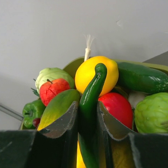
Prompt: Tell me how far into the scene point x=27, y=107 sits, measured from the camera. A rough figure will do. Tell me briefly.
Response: In this image, the depth of point x=27, y=107 is roughly 39 cm.

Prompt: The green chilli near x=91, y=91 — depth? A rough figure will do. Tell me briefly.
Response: Along the camera's viewing axis, the green chilli near x=91, y=91 is 12 cm out.

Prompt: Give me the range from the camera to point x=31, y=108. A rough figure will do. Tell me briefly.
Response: Looking through the camera, point x=31, y=108 is about 38 cm away.

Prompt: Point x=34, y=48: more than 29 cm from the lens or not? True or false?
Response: true

